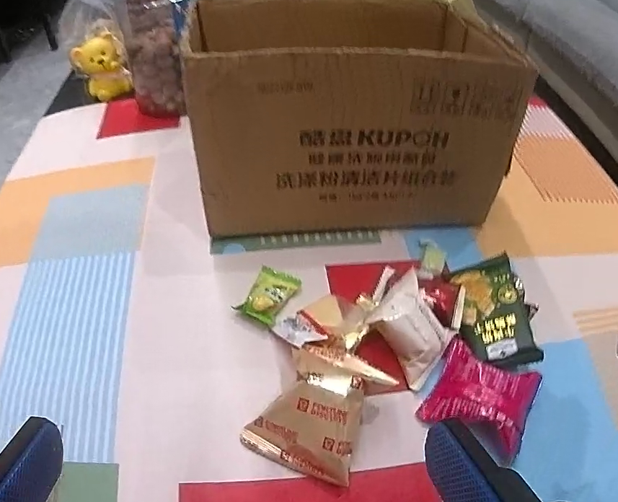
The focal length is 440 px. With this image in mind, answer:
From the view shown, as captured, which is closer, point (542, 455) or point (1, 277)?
point (542, 455)

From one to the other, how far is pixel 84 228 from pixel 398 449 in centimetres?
30.0

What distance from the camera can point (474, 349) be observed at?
0.882 feet

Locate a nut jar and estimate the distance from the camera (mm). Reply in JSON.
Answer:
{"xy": [152, 50], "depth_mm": 398}

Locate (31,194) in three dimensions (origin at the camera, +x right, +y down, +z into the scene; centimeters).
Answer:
(-27.1, -6.3, 37.5)

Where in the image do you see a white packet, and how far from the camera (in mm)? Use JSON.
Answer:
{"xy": [415, 332], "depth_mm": 256}

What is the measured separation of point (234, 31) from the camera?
34.4cm

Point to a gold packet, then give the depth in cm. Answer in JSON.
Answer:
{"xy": [307, 425], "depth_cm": 21.6}

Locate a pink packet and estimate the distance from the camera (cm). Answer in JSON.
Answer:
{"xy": [480, 397], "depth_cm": 23.3}

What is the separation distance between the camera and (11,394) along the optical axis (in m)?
0.239

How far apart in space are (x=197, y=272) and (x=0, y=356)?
163 mm

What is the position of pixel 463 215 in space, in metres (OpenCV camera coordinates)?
(0.126, -0.031, 0.347)

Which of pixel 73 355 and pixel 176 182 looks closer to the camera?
pixel 73 355

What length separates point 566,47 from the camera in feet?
3.246

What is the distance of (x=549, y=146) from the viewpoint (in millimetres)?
469

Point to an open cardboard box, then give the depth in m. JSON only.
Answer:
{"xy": [358, 137], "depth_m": 0.279}

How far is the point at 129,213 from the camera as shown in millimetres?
356

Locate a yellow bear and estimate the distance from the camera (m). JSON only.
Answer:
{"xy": [102, 65], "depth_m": 0.458}

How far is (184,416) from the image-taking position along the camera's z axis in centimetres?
24.4

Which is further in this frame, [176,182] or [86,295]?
[176,182]

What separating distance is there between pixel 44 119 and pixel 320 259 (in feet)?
1.324

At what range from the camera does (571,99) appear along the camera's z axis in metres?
1.079

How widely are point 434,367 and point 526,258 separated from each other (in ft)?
0.470
